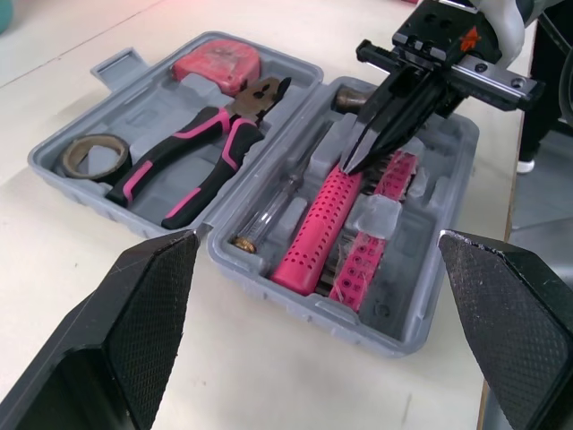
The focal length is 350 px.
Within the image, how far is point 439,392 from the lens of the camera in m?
0.171

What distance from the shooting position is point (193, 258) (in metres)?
0.099

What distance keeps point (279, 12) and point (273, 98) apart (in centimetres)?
18.5

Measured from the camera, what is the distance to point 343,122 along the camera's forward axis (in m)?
0.265

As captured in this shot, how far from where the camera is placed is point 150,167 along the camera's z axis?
0.721 feet

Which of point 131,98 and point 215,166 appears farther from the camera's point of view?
point 131,98

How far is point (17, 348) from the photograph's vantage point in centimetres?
16.4

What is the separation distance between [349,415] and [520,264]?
123 millimetres

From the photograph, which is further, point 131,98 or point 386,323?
point 131,98

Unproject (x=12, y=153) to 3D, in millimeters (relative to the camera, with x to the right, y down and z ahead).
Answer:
(-188, -42, 234)

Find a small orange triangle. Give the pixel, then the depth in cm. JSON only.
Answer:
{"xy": [467, 37], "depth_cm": 18.3}

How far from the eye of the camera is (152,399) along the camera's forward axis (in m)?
0.070

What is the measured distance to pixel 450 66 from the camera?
0.620 ft

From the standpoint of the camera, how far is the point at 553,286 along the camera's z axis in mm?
66

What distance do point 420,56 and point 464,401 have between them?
18.1cm

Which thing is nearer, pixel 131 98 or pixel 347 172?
pixel 347 172

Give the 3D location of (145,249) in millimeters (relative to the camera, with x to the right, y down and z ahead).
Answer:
(-32, 7, 76)

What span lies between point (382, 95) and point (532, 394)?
18.5 cm
